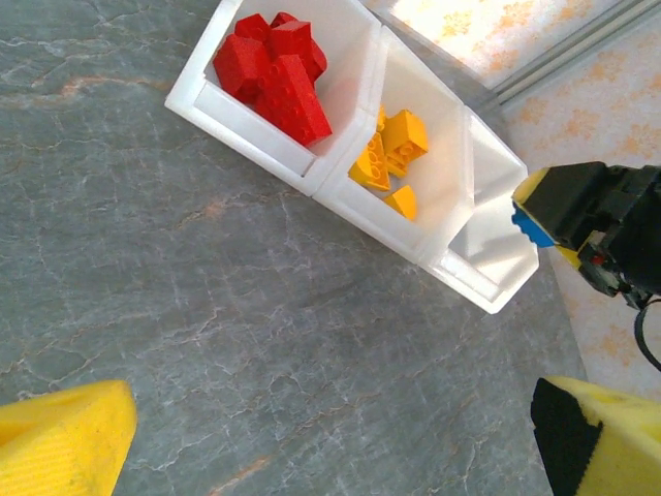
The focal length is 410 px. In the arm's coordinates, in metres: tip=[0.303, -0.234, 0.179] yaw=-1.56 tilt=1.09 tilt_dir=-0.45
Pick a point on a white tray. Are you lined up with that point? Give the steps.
White tray: at (259, 133)
Going straight down, the gripper lands at: (124, 428)
Error right in the image ≈ 0.039 m
Error up in the image ≈ 0.188 m
Image right, in the arm's axes = (cos(yaw), sin(yaw)) = (cos(-1.56), sin(-1.56)) = (0.011, -1.000)
Image up, in the arm's axes = (-sin(yaw), cos(yaw)) = (1.000, 0.011)
Move = error right · image right + error up · image up = 0.039 · (0.011, -1.000) + 0.188 · (1.000, 0.011) = (0.188, -0.037) m
Goal = tip + move = (0.303, -0.234) + (0.188, -0.037) = (0.491, -0.271) m
Distance to move = √(0.188² + (-0.037)²) = 0.192 m
Lined up (within 0.02 m)? 0.192 ≥ 0.02, so no
